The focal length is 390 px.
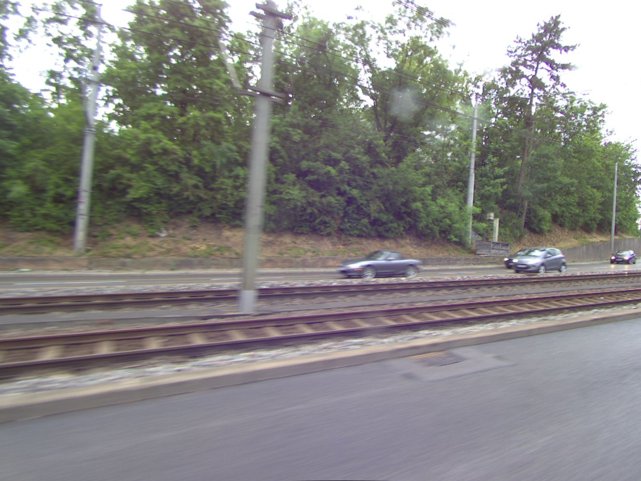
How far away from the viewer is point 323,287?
12.4m

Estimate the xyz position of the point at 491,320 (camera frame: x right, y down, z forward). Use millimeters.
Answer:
(3147, 1419, 7050)

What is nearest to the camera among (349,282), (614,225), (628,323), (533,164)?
(628,323)

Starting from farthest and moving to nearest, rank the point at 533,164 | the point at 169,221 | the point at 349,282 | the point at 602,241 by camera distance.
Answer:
the point at 602,241, the point at 533,164, the point at 169,221, the point at 349,282

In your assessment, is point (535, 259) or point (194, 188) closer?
point (194, 188)

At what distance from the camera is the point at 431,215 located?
89.6 ft

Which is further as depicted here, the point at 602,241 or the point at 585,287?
the point at 602,241

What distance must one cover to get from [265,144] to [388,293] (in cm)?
518

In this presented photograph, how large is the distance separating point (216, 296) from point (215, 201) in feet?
39.7

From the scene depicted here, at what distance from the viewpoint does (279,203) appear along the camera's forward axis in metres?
22.0

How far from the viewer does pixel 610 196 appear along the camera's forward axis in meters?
47.0

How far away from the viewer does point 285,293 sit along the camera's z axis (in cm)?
1050

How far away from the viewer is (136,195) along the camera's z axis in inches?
768

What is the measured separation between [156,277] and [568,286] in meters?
15.0

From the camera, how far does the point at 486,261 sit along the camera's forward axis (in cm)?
2828

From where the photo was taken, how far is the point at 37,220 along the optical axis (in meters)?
17.8

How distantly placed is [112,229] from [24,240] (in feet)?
10.5

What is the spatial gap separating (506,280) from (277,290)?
937 cm

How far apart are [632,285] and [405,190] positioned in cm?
1305

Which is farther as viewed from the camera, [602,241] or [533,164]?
[602,241]

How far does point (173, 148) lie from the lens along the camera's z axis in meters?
19.3

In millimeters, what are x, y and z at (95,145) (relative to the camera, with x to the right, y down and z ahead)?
(-10731, -4352, 19631)

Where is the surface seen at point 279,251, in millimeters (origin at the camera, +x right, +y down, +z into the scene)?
(-2122, 581, 21070)
